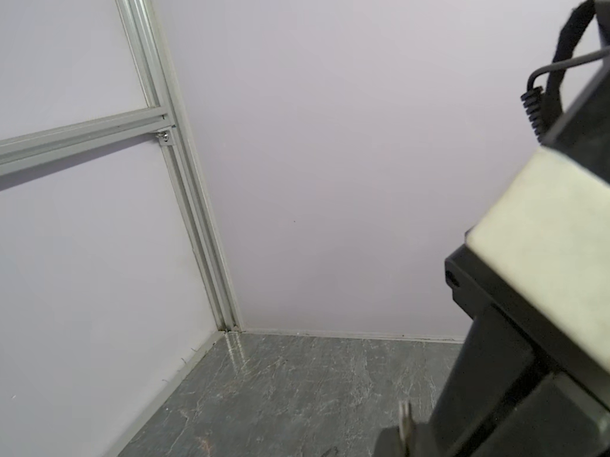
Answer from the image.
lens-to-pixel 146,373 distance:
72.4 cm.
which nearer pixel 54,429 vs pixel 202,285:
Pixel 54,429.
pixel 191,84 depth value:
72.5 cm.
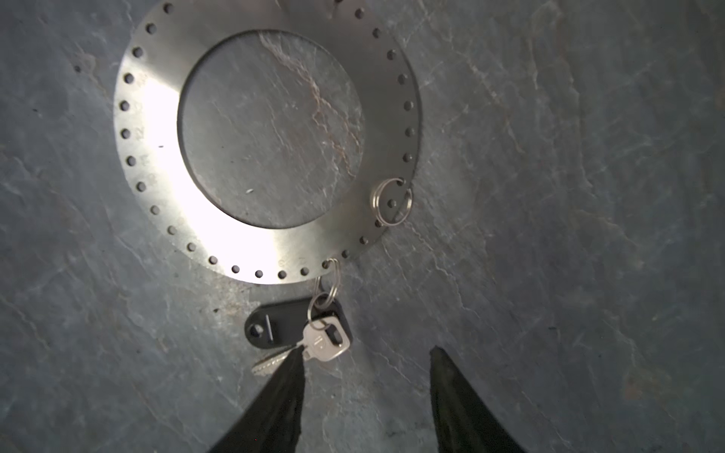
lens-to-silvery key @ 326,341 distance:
13.6 cm.
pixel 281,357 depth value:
13.6 cm.
